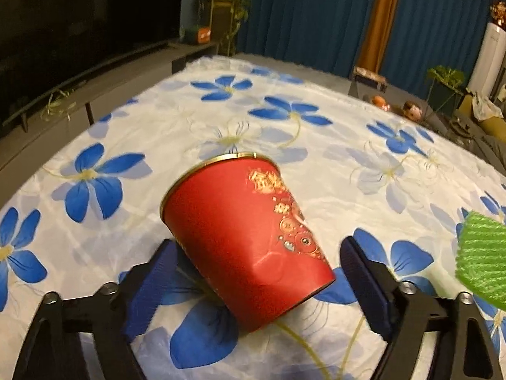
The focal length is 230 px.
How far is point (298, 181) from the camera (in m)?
0.21
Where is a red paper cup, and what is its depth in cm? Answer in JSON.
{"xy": [238, 239], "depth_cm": 10.2}
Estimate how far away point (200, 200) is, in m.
0.11
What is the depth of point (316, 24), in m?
2.42
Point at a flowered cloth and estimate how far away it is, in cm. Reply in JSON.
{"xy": [338, 174], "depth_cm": 22.8}
